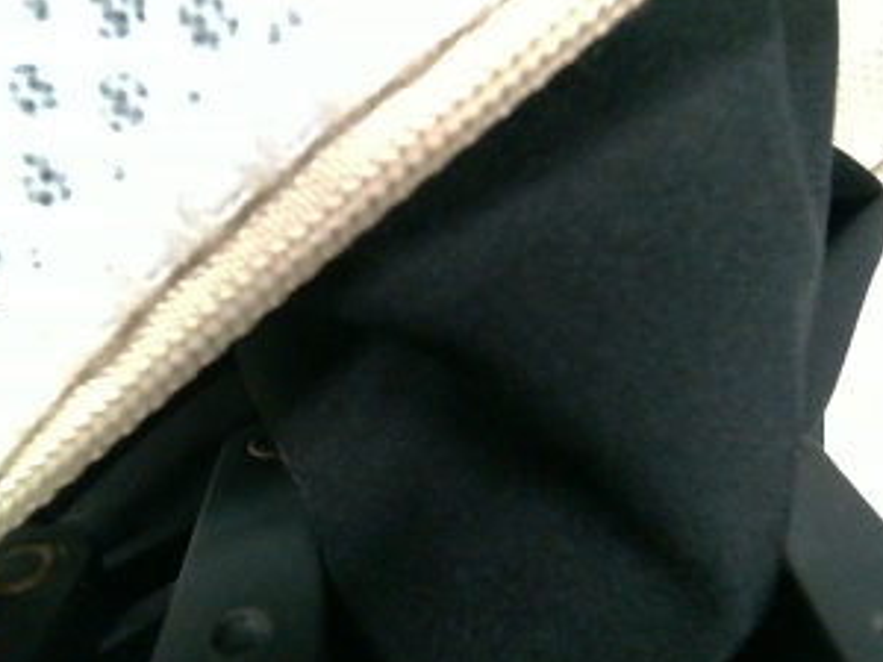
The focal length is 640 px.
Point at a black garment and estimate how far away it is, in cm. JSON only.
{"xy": [543, 378], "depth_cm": 5.6}
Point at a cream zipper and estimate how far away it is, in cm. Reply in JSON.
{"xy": [525, 39], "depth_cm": 5.3}
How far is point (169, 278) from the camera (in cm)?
6.9
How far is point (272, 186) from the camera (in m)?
0.065
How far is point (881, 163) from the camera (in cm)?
19.4
